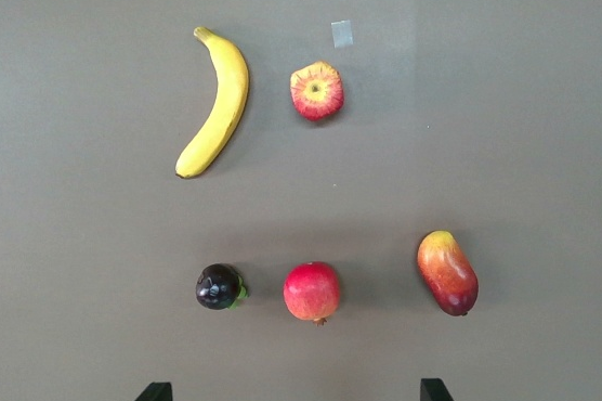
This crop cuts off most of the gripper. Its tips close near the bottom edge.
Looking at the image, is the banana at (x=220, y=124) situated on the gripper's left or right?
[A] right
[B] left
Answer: B
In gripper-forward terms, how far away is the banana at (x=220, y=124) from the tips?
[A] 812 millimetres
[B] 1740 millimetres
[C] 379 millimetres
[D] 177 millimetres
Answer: C
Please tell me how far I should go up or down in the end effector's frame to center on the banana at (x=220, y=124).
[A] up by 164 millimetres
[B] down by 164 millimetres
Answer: A
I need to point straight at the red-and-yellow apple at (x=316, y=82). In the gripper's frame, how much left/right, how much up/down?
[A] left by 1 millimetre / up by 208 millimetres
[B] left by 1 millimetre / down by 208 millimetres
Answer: A
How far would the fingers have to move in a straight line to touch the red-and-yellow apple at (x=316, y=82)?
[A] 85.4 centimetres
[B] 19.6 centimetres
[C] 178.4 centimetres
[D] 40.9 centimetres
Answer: D
